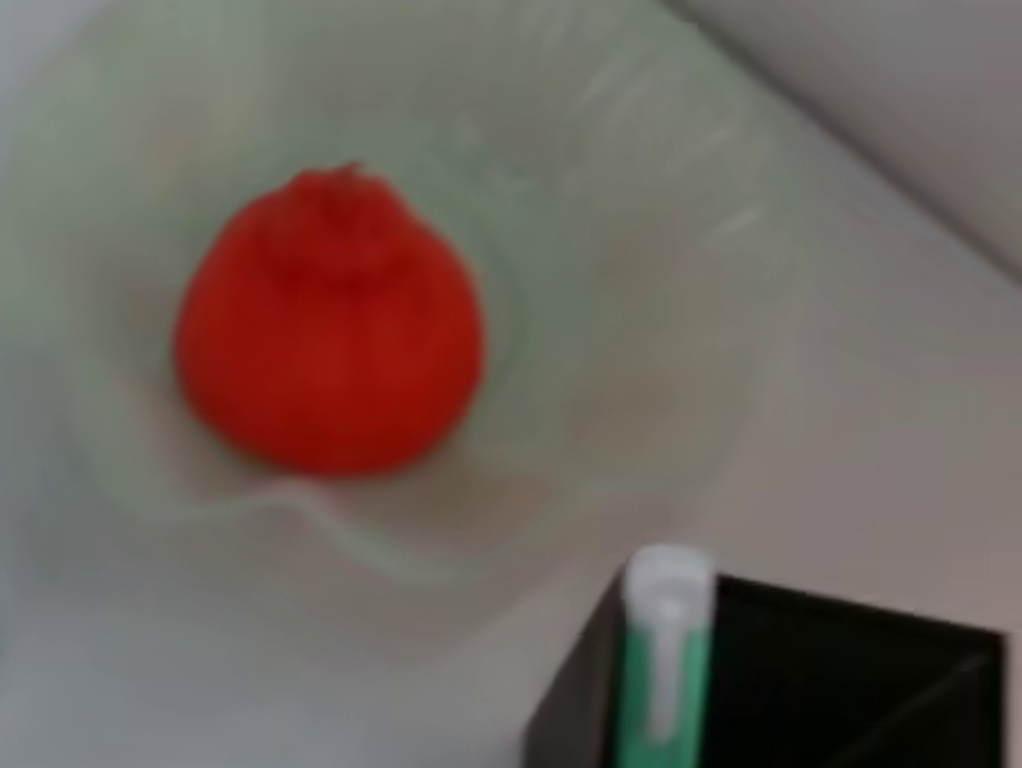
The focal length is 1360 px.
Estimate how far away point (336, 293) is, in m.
0.35
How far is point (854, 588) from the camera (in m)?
0.37
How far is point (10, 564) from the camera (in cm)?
36.9
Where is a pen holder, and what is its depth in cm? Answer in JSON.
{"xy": [854, 746], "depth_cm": 30.0}
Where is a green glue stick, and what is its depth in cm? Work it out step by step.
Pixel: (669, 582)
Edges: (623, 686), (706, 690)
Size in pixels = √((706 − 623)² + (690 − 686)²) = 83 px
Actual size ≈ 1.5 cm
Distance from the camera = focal length × actual size ÷ size in pixels = 1360 × 1.5 ÷ 83 = 24.6 cm
